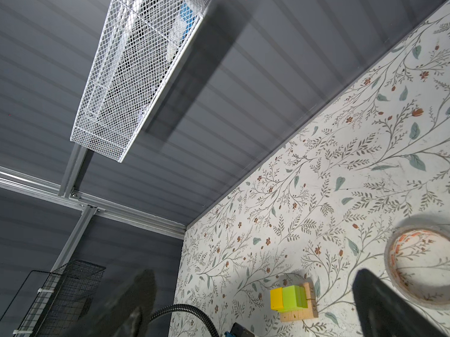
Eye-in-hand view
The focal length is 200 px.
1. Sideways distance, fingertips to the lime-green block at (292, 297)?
Right 3 in
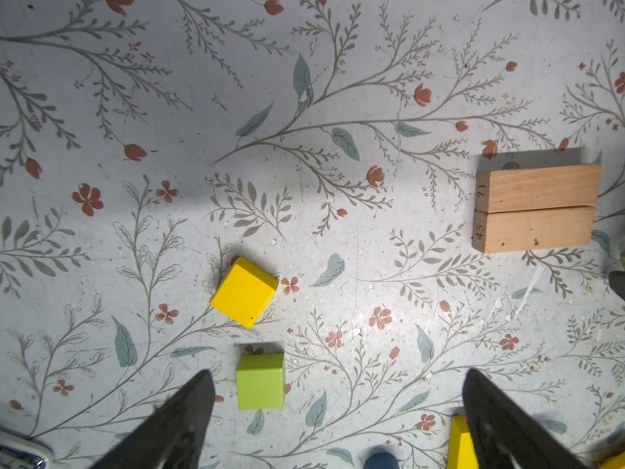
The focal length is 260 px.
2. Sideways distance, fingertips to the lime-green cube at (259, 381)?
Left 2 in
